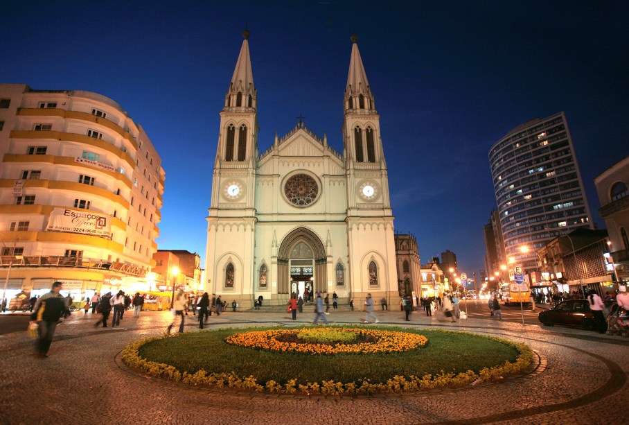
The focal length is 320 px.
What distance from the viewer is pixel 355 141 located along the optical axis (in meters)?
40.2

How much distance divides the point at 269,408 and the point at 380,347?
480 centimetres

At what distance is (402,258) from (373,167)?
999 inches

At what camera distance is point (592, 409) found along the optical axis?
15.4 feet

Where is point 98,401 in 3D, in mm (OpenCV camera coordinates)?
(-3366, 2950, 5020)

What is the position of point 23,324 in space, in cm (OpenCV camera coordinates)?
(-1446, 557, 1598)

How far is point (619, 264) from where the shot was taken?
27.9m

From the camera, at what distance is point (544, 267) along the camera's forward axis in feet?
193

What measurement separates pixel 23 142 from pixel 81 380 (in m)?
37.7

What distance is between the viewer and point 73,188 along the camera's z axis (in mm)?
31672

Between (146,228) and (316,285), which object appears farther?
(146,228)

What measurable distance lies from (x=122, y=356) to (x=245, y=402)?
470 cm

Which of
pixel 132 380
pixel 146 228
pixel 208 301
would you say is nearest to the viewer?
pixel 132 380

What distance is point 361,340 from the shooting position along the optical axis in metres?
10.9

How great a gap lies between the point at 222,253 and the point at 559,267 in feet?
167

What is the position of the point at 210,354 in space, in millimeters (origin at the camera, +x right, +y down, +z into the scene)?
(-2620, 3569, 8086)

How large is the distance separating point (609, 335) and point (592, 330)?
79.3 inches

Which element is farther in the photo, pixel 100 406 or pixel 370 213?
pixel 370 213

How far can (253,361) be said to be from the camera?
7340 mm

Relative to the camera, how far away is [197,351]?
336 inches

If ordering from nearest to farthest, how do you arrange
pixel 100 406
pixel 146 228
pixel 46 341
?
pixel 100 406
pixel 46 341
pixel 146 228

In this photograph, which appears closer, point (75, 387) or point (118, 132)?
point (75, 387)

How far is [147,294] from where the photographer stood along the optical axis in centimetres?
3528
